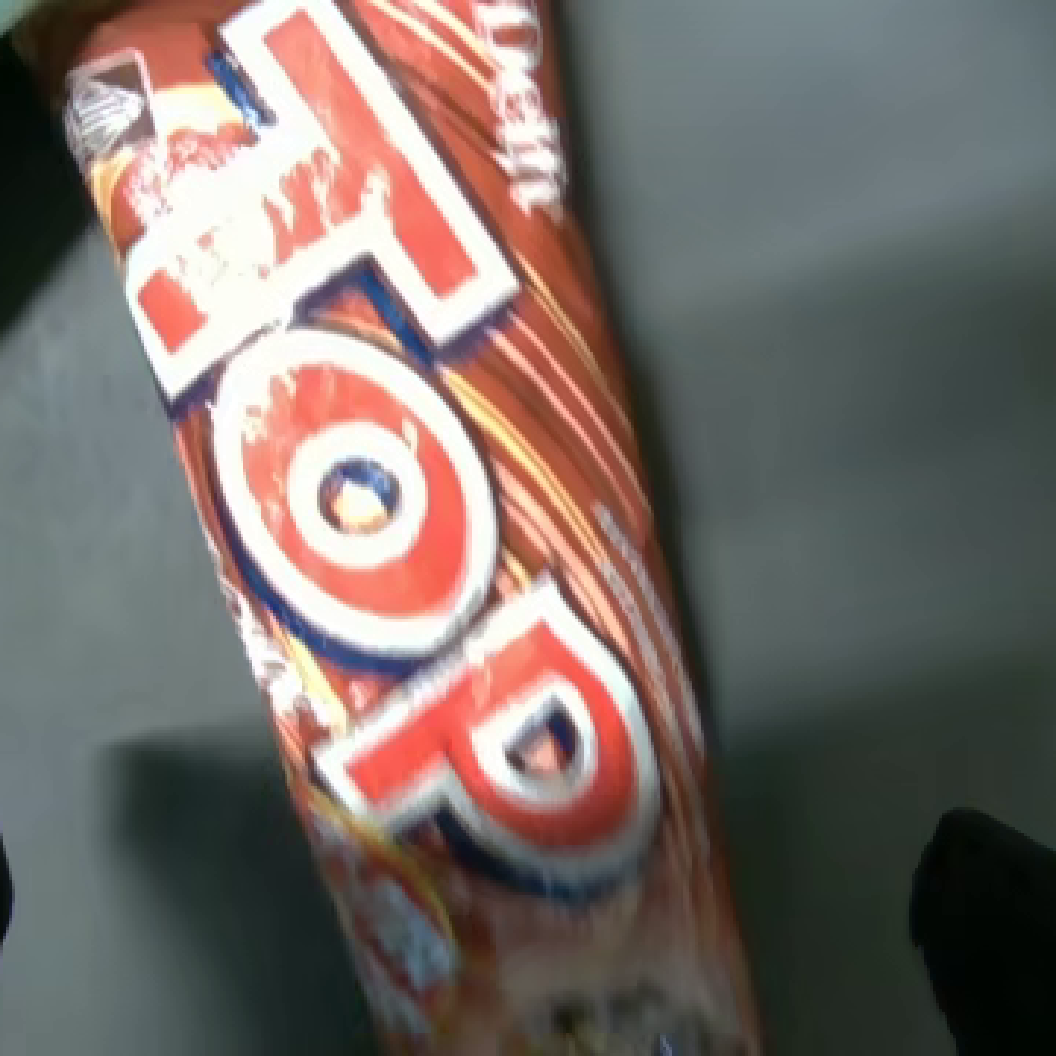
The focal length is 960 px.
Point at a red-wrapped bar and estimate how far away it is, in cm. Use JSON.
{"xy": [315, 136], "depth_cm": 8.1}
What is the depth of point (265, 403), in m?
0.08
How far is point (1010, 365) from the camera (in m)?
0.10
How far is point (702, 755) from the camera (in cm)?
10.1
